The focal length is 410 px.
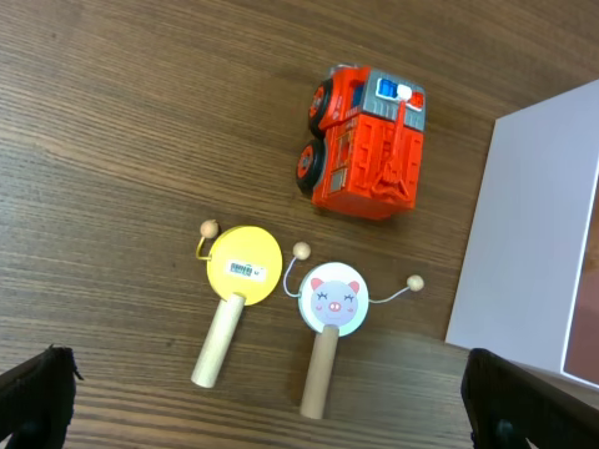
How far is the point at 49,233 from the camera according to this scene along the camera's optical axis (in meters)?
0.228

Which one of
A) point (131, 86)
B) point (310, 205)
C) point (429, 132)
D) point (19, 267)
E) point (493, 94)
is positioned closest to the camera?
point (19, 267)

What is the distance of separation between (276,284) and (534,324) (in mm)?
161

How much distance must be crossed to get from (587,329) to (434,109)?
0.233 m

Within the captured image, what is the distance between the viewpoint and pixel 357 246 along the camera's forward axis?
29.8 centimetres

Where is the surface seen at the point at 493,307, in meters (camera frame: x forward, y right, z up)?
(0.287, 0.133, -0.057)

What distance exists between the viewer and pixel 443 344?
31.6 centimetres

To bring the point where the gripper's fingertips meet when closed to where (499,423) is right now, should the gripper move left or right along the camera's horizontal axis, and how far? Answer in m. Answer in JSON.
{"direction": "right", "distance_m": 0.048}

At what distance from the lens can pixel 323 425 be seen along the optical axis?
0.277 m

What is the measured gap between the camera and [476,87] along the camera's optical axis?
1.147 feet

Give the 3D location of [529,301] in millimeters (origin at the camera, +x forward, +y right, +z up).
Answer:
(264, 145, -48)

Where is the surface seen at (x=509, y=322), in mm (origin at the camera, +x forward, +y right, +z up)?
(271, 136, -64)

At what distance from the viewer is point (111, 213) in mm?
241

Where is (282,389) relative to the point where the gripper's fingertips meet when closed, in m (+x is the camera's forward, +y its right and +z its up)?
(0.174, -0.004, -0.076)

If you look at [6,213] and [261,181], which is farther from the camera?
[261,181]

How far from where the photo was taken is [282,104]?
0.941ft

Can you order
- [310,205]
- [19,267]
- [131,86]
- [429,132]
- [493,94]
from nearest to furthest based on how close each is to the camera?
[19,267]
[131,86]
[310,205]
[429,132]
[493,94]

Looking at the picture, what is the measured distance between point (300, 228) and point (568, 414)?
0.222m

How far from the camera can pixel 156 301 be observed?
246mm

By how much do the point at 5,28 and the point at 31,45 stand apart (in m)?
0.017

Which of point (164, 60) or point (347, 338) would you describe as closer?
point (164, 60)

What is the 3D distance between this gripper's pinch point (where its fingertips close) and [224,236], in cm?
15.6

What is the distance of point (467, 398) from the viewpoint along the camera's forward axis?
0.097 m

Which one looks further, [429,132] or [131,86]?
[429,132]

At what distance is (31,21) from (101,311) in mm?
181

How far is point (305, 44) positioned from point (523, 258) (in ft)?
0.700

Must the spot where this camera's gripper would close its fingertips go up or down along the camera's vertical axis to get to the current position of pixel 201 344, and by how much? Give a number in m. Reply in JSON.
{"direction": "down", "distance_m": 0.042}
